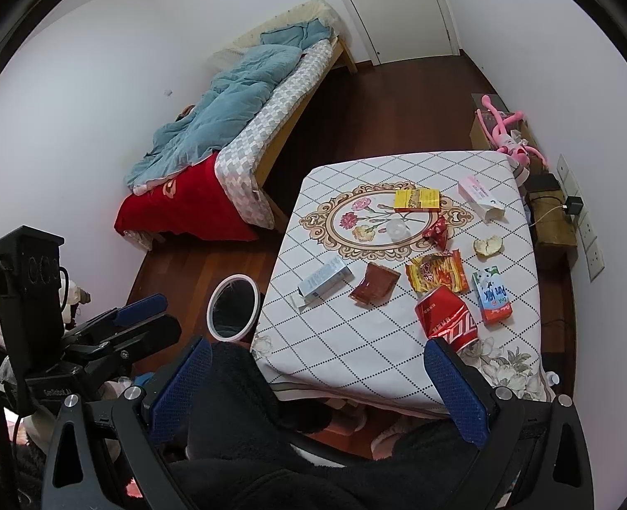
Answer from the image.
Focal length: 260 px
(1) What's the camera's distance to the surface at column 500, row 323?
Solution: 32.3 cm.
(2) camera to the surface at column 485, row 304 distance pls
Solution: 32.5 cm.
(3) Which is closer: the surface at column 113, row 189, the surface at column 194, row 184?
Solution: The surface at column 194, row 184.
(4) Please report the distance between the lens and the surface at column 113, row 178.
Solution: 154.2 cm.
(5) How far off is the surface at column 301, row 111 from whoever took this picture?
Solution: 127.8 cm.
